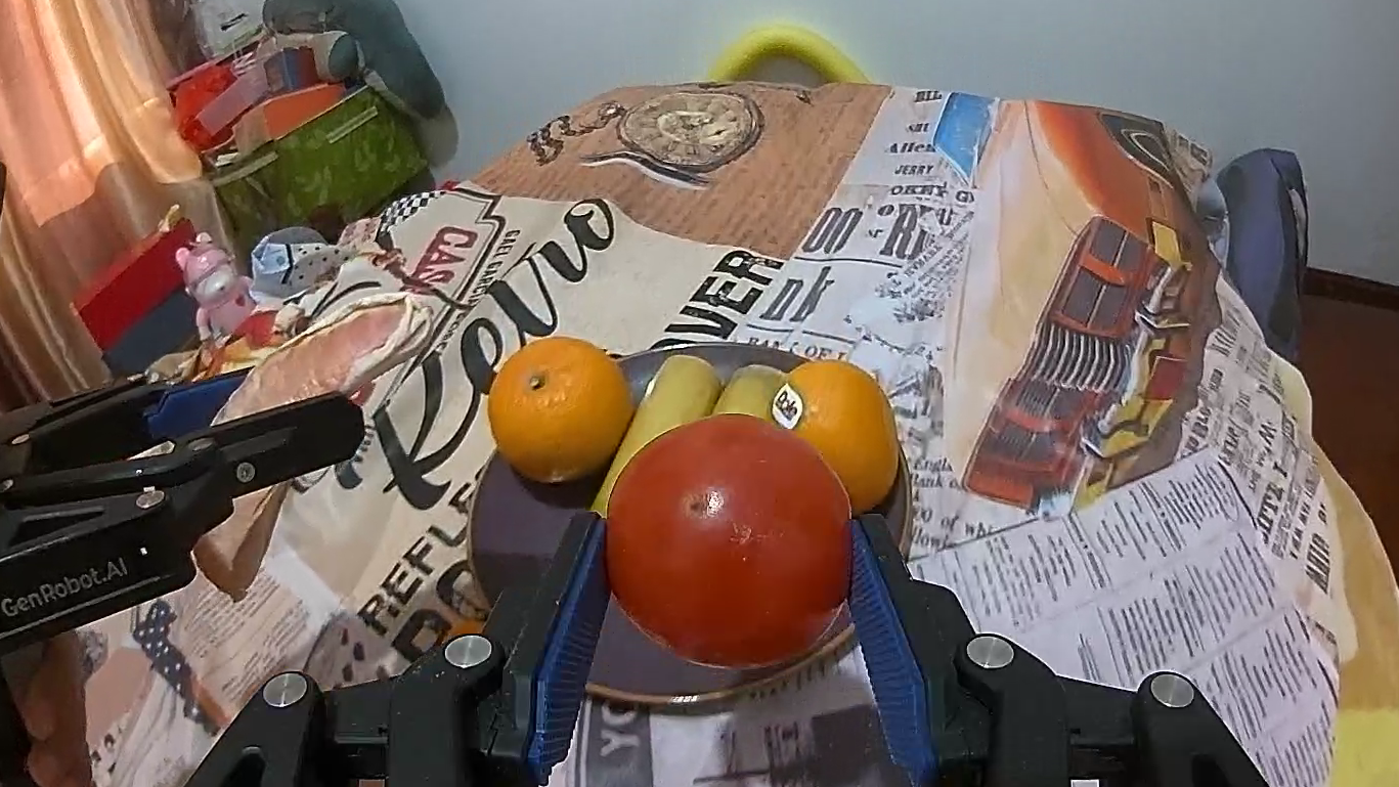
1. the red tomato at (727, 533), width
4.3 centimetres
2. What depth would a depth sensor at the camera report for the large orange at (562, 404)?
26.4 centimetres
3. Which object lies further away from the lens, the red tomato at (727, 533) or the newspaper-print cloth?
The newspaper-print cloth
